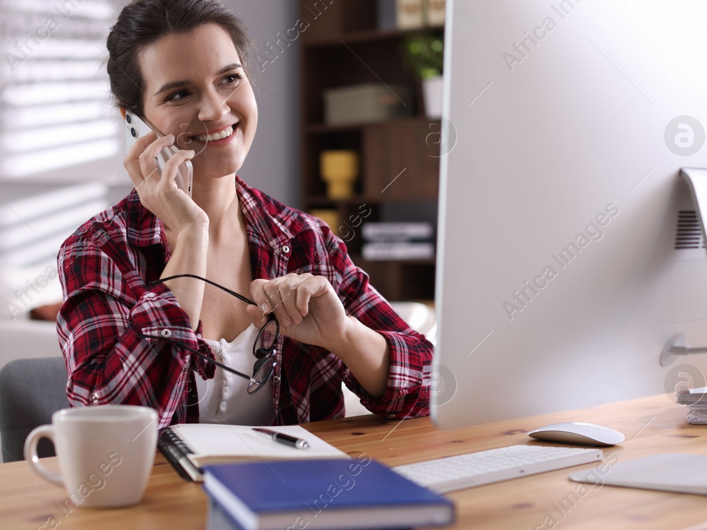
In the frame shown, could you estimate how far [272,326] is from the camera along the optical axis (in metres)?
1.48

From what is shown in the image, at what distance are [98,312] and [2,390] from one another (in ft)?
0.77

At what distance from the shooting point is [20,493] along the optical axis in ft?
2.93

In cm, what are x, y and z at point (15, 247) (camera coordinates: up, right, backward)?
(7, -146, -385)

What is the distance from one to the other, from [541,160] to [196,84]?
33.3 inches

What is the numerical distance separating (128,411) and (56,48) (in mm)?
3421

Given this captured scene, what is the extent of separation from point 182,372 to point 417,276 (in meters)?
3.26

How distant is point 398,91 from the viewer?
14.9ft

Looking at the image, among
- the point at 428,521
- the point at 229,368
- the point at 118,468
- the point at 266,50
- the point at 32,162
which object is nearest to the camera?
the point at 428,521

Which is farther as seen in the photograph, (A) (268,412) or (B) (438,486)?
(A) (268,412)

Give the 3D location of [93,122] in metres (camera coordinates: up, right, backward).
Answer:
(0.65, -1.19, -4.08)

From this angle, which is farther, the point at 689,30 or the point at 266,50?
the point at 266,50

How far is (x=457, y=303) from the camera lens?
0.79 metres

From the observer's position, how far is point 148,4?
1.56m

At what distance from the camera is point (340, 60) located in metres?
4.96

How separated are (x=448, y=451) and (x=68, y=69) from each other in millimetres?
3379

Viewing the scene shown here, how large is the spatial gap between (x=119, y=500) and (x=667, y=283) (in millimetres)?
601

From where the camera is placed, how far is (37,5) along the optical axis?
3854 mm

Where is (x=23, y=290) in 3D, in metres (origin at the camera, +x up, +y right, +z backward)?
(-0.10, -1.31, -3.53)

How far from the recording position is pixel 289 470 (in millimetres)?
766

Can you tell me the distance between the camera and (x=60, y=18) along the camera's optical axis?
3.93 metres

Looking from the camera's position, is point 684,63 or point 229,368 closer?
point 684,63

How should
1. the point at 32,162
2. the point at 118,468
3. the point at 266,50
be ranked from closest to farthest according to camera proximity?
the point at 118,468
the point at 32,162
the point at 266,50
